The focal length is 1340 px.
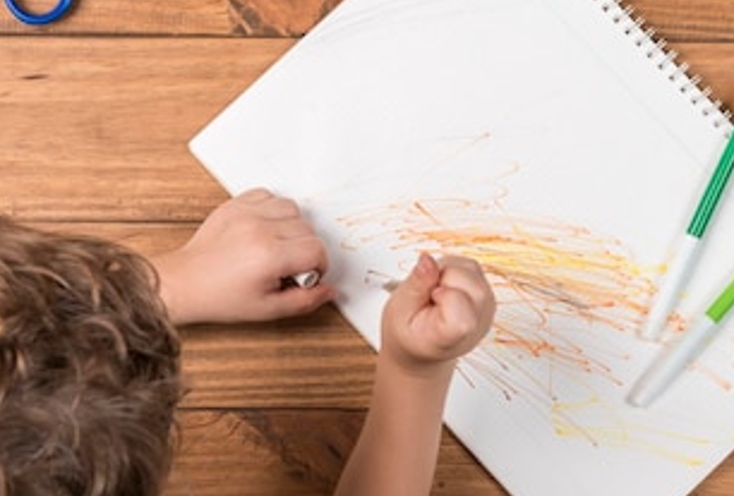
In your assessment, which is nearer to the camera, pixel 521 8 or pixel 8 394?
pixel 8 394

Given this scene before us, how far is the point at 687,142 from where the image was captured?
0.74 metres

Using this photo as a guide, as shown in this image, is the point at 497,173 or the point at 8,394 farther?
the point at 497,173

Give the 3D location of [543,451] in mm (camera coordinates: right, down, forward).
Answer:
(98, 114, 738)

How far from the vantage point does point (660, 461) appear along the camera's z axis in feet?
2.40

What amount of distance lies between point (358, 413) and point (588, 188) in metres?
0.18

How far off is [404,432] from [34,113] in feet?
0.93

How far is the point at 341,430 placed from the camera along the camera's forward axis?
2.50 feet

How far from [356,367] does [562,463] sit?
128 mm

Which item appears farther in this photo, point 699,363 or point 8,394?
point 699,363

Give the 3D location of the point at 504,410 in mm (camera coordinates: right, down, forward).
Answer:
(77, 91, 740)

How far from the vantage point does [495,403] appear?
0.74m

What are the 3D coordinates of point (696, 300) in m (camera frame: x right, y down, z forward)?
(0.18, 0.03, 0.73)

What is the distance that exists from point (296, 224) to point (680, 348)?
0.72ft

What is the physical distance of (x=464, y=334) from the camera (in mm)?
644

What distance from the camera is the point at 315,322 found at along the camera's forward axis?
2.49 feet

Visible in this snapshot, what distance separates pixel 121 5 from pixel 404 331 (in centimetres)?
27

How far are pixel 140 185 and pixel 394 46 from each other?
165 mm

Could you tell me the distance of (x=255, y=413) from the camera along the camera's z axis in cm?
77

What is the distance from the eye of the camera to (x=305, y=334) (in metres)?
0.76

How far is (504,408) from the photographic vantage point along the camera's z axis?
74cm
